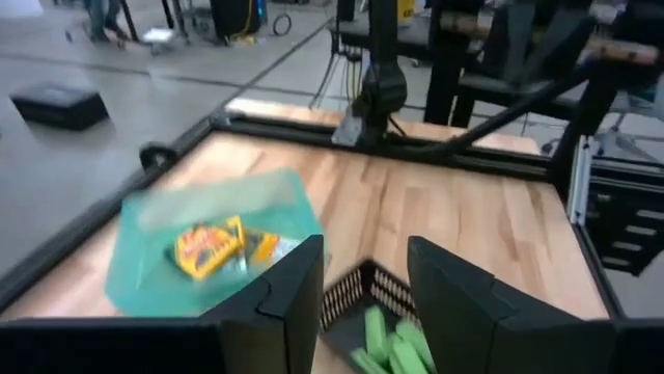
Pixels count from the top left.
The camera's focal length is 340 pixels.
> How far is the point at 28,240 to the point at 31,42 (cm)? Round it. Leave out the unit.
363
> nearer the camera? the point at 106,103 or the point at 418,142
point at 418,142
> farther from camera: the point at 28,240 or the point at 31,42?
point at 31,42
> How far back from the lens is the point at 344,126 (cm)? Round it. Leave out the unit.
74
